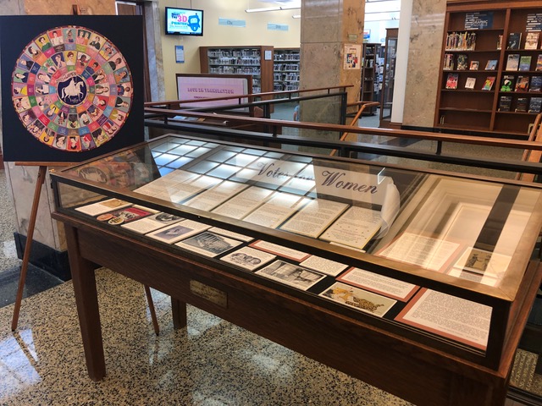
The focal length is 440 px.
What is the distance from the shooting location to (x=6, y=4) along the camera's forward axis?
8.77ft

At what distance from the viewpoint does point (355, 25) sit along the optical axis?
645 cm

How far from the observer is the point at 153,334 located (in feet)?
7.80

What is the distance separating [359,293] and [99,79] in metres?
1.71

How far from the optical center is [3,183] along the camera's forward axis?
5539 mm

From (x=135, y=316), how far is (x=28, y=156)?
3.43 feet

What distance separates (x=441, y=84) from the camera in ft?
27.4

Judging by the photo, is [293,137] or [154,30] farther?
[154,30]

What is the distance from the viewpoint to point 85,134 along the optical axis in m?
2.22

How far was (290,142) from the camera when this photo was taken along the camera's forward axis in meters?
2.39

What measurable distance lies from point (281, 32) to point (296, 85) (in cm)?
349

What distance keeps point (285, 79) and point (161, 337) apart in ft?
44.5

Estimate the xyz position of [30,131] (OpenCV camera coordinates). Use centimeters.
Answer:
(-117, -35, 216)

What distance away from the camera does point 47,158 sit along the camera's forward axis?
220 cm

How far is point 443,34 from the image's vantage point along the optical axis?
26.4 ft

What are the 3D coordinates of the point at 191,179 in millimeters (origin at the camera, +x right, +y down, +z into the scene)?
(-322, -95, 1804)

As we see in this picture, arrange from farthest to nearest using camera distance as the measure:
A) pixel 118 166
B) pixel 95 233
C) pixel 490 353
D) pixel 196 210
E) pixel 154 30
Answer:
pixel 154 30, pixel 118 166, pixel 95 233, pixel 196 210, pixel 490 353

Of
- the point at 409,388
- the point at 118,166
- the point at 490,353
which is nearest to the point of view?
the point at 490,353

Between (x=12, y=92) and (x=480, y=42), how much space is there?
807 cm

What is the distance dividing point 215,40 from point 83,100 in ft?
41.1

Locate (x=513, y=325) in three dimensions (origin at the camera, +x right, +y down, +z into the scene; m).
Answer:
(0.56, 0.28, 1.02)

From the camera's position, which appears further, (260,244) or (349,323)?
(260,244)
